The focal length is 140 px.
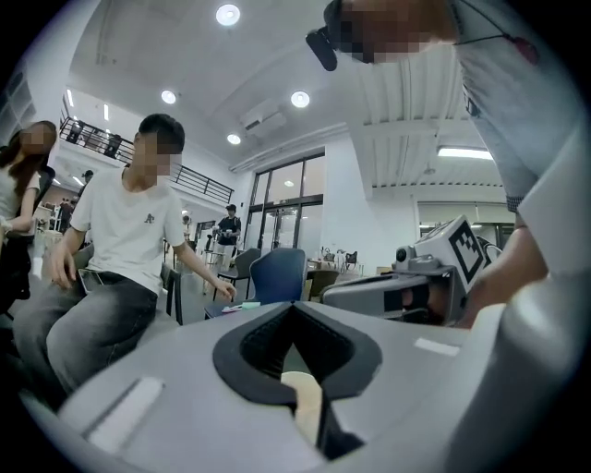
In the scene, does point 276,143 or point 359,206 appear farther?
point 276,143

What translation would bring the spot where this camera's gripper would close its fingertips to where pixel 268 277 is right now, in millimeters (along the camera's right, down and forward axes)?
(-169, 238, 832)

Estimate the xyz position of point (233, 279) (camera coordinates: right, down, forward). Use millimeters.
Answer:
(-706, 532, 1587)

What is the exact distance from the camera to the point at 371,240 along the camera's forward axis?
3081mm

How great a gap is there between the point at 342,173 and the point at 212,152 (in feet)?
16.80

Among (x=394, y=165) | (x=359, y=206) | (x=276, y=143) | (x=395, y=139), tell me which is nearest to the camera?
(x=395, y=139)

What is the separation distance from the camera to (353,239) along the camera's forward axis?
129.99 inches

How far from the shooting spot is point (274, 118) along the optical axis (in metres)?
3.78

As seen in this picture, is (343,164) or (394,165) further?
(343,164)

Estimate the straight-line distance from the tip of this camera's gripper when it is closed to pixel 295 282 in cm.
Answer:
76.4

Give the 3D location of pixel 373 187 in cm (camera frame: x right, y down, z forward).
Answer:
(209.6, -122.2, 317.5)

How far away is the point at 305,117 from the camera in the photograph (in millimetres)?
3764

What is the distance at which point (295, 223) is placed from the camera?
4663 millimetres

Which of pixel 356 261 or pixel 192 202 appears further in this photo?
pixel 192 202

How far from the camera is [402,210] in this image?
2.79 m

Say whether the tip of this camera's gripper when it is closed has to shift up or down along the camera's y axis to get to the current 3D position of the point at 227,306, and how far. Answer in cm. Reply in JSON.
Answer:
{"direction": "down", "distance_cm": 35.0}

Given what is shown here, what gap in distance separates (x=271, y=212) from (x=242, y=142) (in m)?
3.26

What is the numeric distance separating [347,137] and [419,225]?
336.3 cm

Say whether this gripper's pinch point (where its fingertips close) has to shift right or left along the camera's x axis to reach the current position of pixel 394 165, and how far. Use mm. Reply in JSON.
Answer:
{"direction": "right", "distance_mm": 1961}

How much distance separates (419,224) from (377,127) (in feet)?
7.97

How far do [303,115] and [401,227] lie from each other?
4.38m

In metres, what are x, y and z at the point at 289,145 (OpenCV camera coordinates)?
(-0.070, -3.287, 4.575)

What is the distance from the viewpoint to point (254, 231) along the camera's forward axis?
5.54 meters

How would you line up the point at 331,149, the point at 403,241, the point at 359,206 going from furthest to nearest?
the point at 331,149
the point at 359,206
the point at 403,241

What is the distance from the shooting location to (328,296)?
4.86 inches

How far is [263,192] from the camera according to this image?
18.517 ft

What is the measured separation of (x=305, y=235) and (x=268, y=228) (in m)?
1.57
